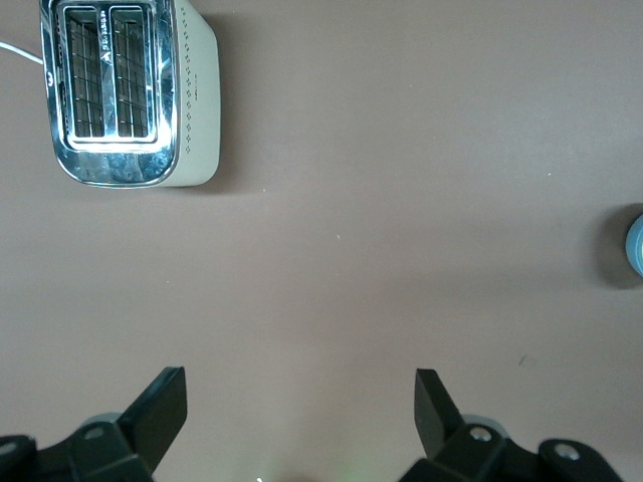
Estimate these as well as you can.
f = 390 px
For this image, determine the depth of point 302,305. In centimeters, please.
65.5
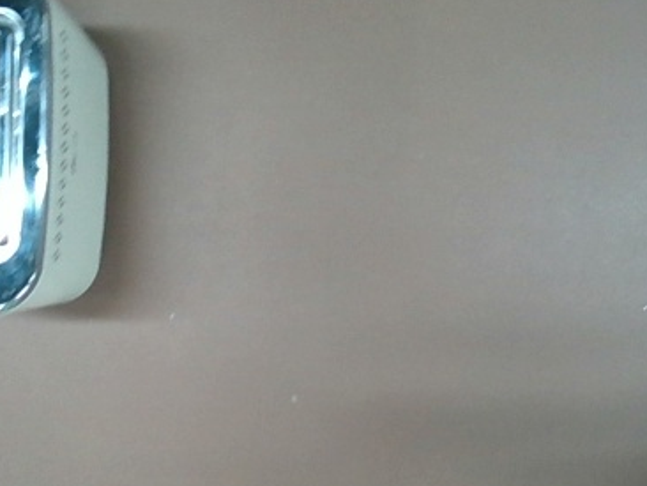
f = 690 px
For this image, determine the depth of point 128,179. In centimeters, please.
64.8
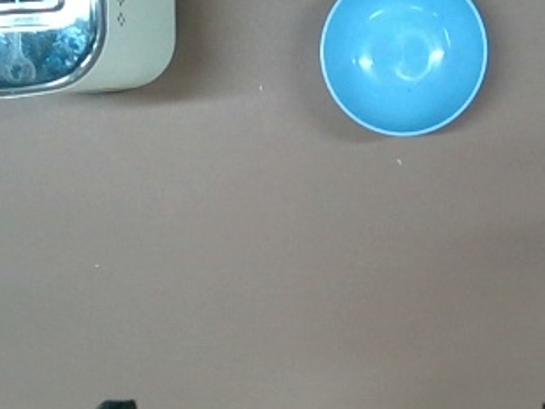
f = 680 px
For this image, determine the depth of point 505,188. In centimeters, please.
59.9
